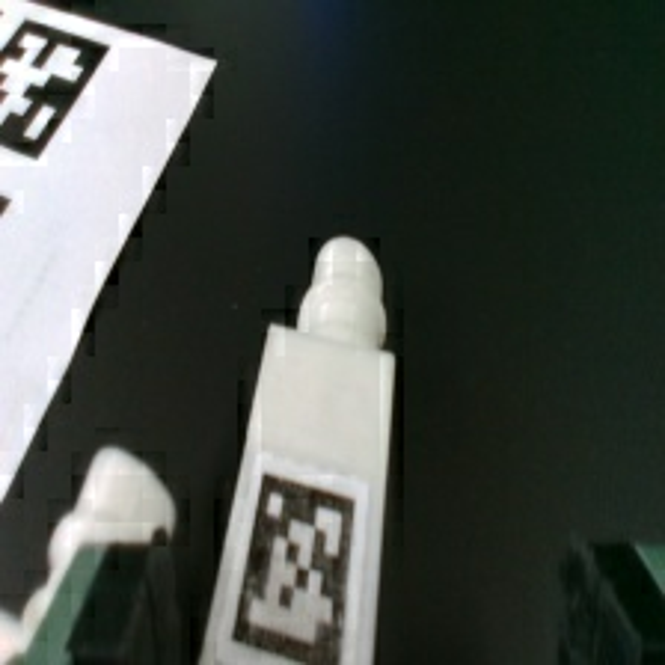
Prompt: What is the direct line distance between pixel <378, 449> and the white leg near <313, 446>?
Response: ~1.4 cm.

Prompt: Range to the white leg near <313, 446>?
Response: ~10.0 cm.

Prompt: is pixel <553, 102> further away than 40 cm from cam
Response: No.

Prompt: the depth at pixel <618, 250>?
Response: ~16.4 cm.

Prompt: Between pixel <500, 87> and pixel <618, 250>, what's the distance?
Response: ~6.3 cm.

